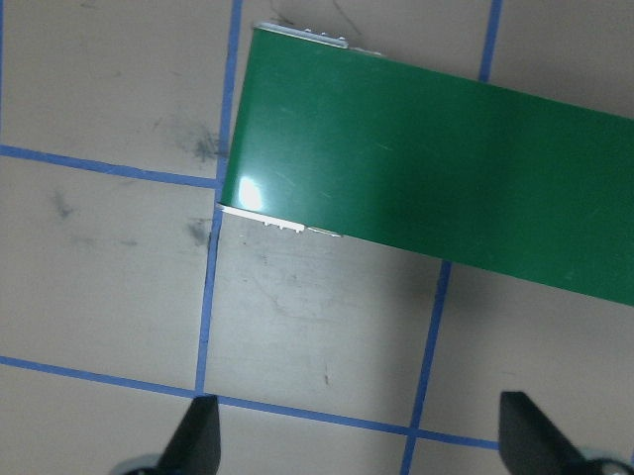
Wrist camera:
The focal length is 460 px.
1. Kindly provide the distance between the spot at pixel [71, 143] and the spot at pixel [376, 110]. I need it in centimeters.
31.7cm.
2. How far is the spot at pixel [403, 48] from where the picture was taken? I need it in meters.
0.437m.
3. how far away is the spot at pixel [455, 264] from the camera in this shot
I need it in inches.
18.5in.
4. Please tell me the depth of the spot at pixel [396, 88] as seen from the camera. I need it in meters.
0.379m.
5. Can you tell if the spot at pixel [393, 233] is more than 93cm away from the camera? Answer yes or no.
No.
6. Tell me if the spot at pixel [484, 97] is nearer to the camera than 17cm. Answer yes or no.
No.
